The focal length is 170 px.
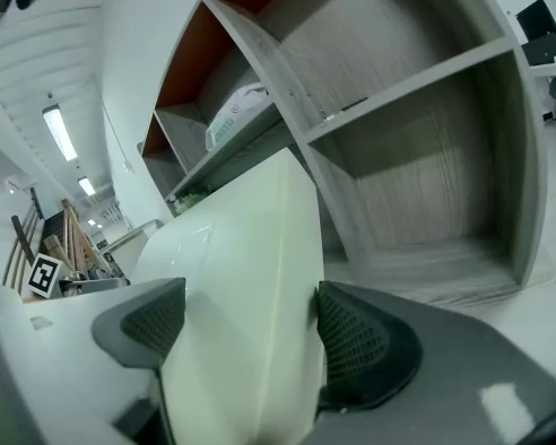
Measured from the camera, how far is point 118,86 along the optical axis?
24.15 inches

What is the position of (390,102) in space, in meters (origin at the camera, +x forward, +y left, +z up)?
(0.127, -0.112, 0.108)

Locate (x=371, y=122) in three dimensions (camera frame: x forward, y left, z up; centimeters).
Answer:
(24.1, -15.9, 15.8)

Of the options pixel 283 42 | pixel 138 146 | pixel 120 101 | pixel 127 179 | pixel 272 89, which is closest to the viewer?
pixel 272 89

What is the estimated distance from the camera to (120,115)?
798 millimetres

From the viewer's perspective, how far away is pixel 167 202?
1.920ft

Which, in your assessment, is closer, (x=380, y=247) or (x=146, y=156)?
(x=380, y=247)

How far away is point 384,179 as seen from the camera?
28.1 cm

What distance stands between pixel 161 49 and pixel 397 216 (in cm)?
86.7

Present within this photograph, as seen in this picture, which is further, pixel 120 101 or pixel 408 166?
pixel 120 101

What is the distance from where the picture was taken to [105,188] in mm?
3130

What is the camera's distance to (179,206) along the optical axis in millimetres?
501

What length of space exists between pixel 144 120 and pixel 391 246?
45.09 inches

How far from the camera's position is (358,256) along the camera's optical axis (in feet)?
0.857

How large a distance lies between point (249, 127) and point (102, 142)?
3265 mm

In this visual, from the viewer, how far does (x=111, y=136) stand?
46.79 inches

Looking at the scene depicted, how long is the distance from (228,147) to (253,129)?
6.7 cm

